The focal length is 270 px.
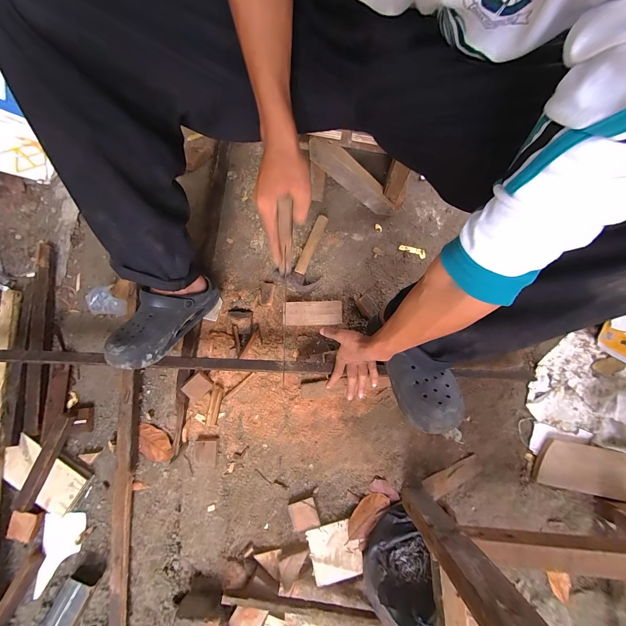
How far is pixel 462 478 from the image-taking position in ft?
2.091

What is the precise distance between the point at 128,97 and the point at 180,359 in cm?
44.1

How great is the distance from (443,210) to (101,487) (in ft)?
3.668

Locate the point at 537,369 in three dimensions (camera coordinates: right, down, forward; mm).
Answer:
(570, 143, 684)

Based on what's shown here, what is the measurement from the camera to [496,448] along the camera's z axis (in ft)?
2.108

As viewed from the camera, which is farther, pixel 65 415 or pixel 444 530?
pixel 65 415

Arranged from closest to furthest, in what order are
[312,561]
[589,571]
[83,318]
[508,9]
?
[508,9] < [589,571] < [312,561] < [83,318]

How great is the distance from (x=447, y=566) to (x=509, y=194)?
518 millimetres

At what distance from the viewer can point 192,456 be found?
2.094ft

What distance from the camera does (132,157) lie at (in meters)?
0.385

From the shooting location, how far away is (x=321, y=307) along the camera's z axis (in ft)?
2.227

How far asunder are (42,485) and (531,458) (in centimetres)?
112.6

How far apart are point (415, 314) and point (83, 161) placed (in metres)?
0.495

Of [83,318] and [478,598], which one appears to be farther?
[83,318]

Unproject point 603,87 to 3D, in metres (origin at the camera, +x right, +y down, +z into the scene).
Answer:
(0.157, -0.122, 0.145)

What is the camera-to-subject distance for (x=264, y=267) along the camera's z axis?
0.737m

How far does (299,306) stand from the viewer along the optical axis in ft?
2.233

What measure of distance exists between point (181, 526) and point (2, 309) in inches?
27.66

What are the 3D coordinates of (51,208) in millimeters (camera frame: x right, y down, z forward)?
(-748, -299, 770)

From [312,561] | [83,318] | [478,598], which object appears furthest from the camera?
[83,318]

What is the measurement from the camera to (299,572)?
0.596 m

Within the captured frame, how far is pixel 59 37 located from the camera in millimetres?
280

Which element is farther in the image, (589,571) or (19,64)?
(589,571)
